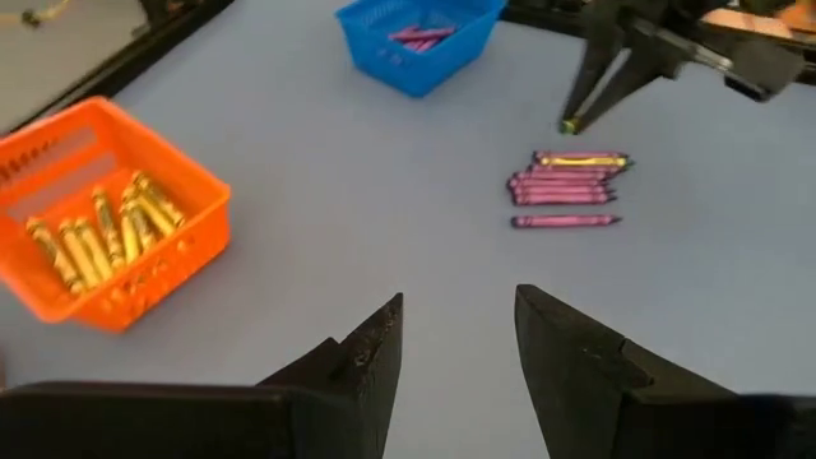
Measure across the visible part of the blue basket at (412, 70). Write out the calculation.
Real size ≈ 14.4 cm
Edges: (349, 48), (482, 48)
Size in the image = 482 − 349 = 133 px
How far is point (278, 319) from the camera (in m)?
0.270
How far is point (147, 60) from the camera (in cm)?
41.6
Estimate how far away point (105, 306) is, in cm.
22.8
